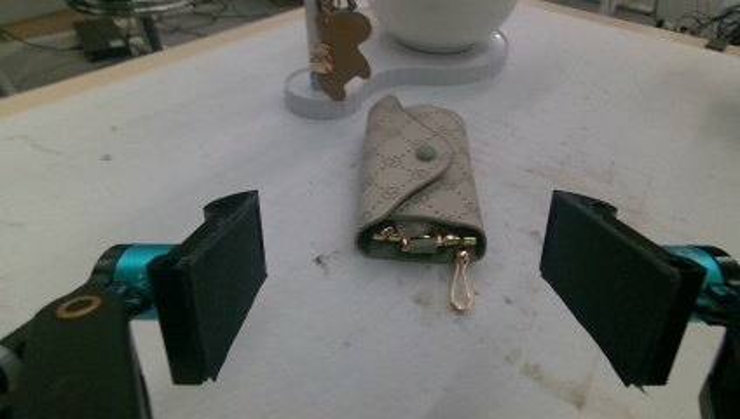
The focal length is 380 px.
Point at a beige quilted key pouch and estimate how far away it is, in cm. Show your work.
Pixel: (419, 222)
Endpoints: (361, 197), (479, 208)
Size in pixels = sqrt((479 - 361)^2 + (208 - 197)^2) = 119 px
Actual size: about 5.7 cm
Depth = focal length * actual size / size in pixels = 380 * 5.7 / 119 = 18.2 cm
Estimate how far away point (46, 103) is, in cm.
27.1
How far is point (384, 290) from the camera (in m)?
0.173
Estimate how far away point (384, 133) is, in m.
0.214
